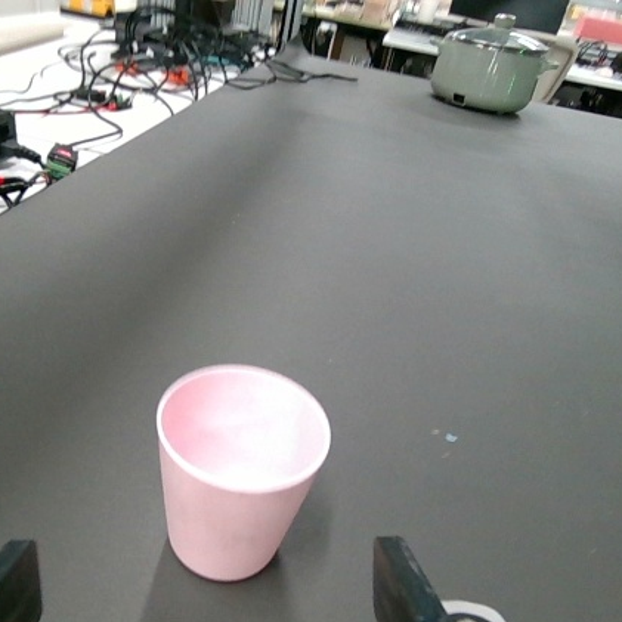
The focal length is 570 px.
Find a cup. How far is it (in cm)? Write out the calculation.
Pixel: (243, 432)
Edges: (243, 365), (243, 578)
Size in the image = 578 − 365 = 213 px
Real size ≈ 10.1 cm
Depth = focal length × real size / size in the image = 570 × 10.1 / 213 = 27.0 cm
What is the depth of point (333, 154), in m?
0.882
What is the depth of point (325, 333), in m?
0.468
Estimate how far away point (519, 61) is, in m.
1.268
